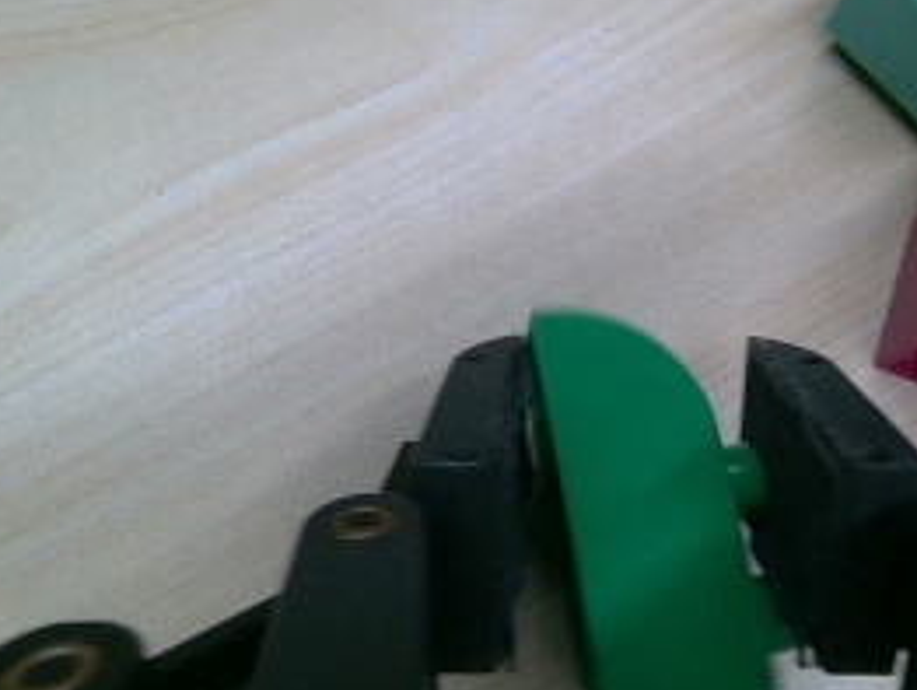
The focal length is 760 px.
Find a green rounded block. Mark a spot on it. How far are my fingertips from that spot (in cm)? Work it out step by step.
Where the fingertips would meet: at (638, 414), depth ≈ 11.4 cm
Green rounded block: at (680, 632), depth ≈ 8.1 cm
Forward = object depth - fingertip depth = 8.1 - 11.4 = -3.3 cm
Right of the fingertips ≈ 0.2 cm
Down from the fingertips ≈ 2.1 cm
Distance = √(forward² + right² + down²) = √((-3.3)² + 0.2² + 2.1²) = 3.9 cm
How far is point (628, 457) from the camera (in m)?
0.088
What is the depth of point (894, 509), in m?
0.073
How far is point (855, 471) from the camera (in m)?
0.072
